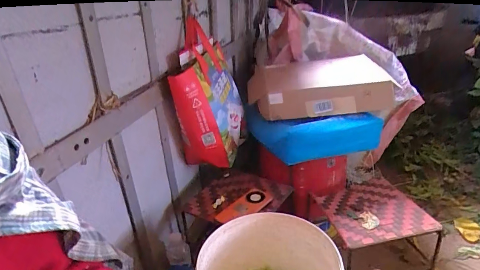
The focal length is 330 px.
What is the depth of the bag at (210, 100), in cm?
90.5
